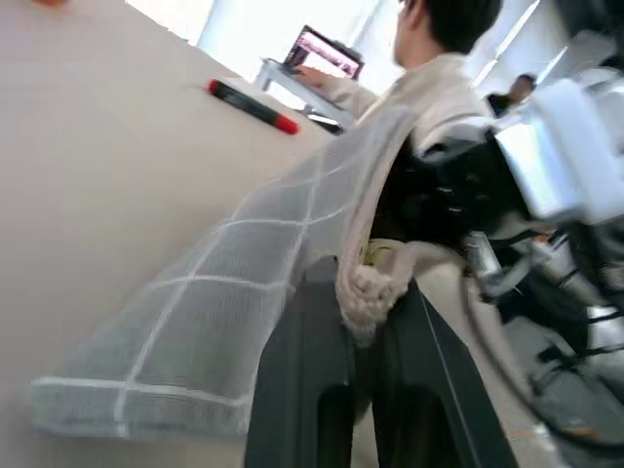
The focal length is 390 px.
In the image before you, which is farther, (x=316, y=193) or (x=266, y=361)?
(x=316, y=193)

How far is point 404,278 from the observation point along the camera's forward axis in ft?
0.234

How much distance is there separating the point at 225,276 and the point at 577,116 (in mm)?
135

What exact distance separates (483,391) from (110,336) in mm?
110

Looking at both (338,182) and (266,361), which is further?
(338,182)

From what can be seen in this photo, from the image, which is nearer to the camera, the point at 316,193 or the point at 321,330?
the point at 321,330

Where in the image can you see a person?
(430, 58)

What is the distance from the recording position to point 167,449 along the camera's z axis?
106 mm

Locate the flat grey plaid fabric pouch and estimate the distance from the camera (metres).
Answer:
(243, 292), 0.133 metres

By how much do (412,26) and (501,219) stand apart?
861 millimetres

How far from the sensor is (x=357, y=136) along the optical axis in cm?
14.5

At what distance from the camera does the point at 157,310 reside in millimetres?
131

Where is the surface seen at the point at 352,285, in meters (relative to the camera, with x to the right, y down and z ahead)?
(0.007, 0.009, 0.069)

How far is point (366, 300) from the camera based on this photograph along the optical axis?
6.8 cm

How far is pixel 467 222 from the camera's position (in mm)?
173

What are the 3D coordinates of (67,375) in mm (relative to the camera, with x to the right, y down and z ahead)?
(-71, 40, 109)

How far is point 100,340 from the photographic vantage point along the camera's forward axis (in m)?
0.120

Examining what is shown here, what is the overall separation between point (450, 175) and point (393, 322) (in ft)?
0.400

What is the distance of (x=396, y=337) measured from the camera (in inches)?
2.54
